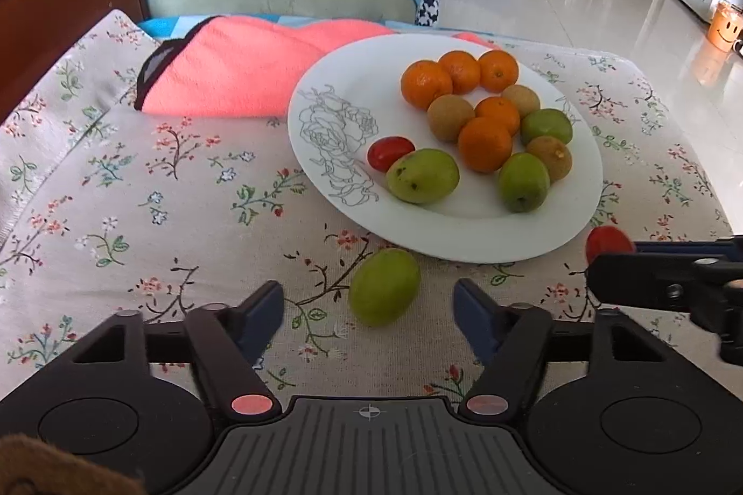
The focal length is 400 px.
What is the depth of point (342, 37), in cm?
30.0
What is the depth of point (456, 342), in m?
0.17
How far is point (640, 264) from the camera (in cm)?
10.8
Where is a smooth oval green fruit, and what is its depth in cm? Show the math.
Pixel: (383, 286)
Edge pixels: (355, 316), (414, 257)
Size in the image = √((414 - 355)² + (316 - 257)²) = 83 px
Real size ≈ 3.6 cm
Depth = focal length × real size / size in the image = 400 × 3.6 / 83 = 17.3 cm
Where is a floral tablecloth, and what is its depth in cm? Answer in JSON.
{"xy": [100, 207], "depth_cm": 20.2}
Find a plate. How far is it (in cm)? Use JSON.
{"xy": [478, 239], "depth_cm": 19.1}
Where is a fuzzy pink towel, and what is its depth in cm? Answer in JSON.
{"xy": [220, 77], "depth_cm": 25.5}
